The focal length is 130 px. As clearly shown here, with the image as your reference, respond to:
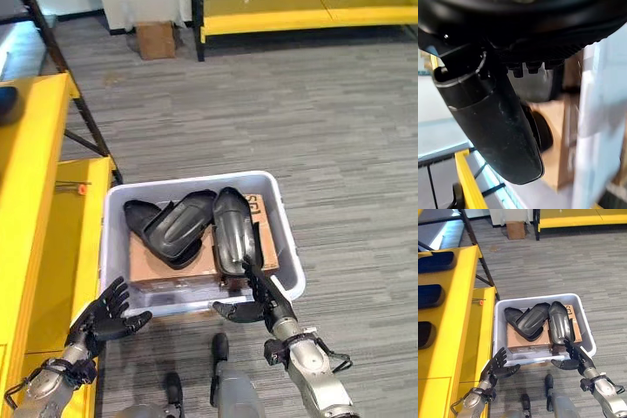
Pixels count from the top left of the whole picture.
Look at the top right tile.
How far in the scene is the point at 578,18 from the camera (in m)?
0.05

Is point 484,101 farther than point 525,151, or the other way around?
point 525,151

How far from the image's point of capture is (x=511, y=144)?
75 mm

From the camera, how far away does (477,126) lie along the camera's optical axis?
63 millimetres

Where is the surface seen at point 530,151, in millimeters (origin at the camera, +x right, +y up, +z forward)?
(5, -31, 84)

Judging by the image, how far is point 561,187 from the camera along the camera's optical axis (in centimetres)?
37.6

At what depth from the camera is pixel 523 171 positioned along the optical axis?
3.72 inches

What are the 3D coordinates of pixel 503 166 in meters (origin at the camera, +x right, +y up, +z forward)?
(-0.012, -0.040, 0.085)

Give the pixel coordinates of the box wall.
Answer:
[601,113]

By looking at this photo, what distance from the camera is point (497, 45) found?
5.7 centimetres

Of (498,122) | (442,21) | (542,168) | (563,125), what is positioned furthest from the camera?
(563,125)

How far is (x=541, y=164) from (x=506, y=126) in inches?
2.18

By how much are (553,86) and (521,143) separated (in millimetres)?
238

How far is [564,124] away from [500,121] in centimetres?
30.4

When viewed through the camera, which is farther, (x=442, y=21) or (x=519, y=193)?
(x=519, y=193)

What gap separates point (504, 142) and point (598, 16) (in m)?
0.07

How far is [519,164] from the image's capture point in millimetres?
88

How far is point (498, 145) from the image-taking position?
73mm
